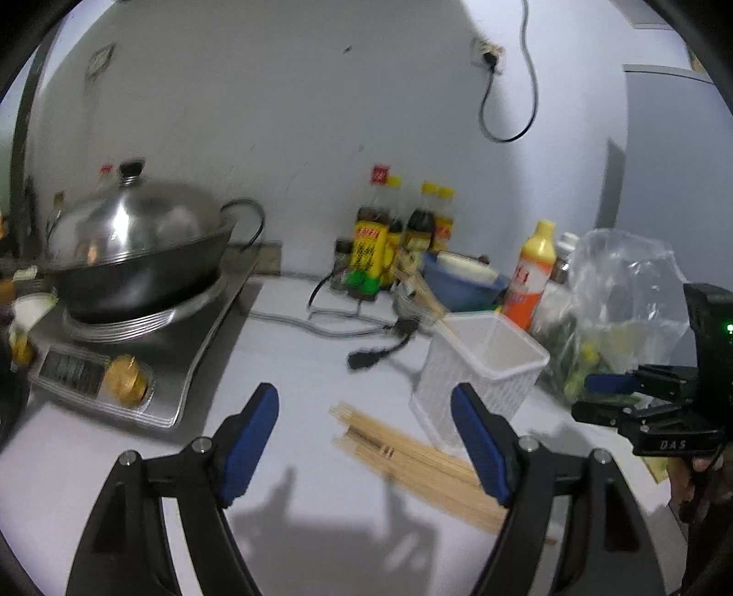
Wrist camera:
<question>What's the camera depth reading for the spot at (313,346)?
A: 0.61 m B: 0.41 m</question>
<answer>B</answer>
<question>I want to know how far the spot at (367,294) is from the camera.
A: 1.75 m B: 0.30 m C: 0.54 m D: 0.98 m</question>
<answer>C</answer>
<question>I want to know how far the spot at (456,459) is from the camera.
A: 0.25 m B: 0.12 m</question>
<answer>A</answer>
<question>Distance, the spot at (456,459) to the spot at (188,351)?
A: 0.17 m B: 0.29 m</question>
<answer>B</answer>
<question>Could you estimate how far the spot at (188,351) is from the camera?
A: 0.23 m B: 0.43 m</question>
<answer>A</answer>
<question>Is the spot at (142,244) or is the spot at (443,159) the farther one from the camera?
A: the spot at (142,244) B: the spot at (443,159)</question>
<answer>B</answer>
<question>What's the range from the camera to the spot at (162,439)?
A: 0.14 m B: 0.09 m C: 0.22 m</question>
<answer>C</answer>
